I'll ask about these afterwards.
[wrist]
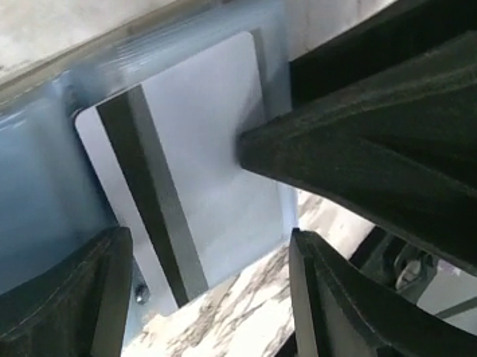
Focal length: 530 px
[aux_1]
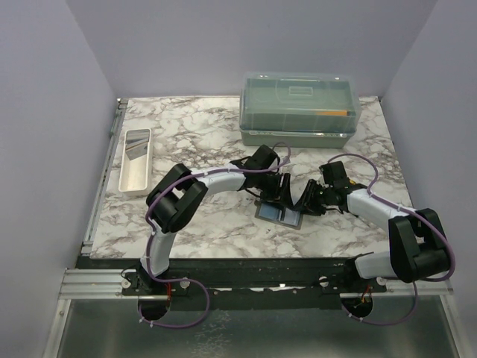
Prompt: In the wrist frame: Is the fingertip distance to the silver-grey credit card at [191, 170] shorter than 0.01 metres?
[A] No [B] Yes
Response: [A]

